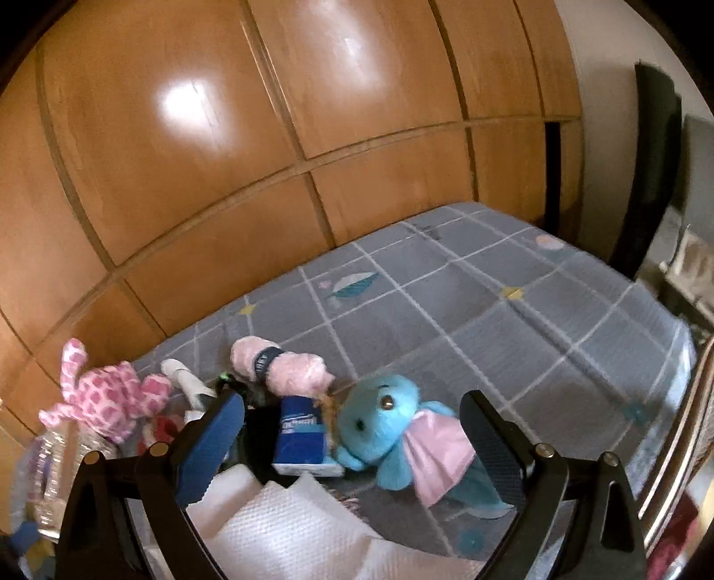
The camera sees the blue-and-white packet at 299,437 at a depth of 20 centimeters.
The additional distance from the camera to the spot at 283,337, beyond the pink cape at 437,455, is 19 centimeters.
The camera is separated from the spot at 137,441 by 27 centimeters.
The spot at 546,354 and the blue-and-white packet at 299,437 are 24 centimeters apart.
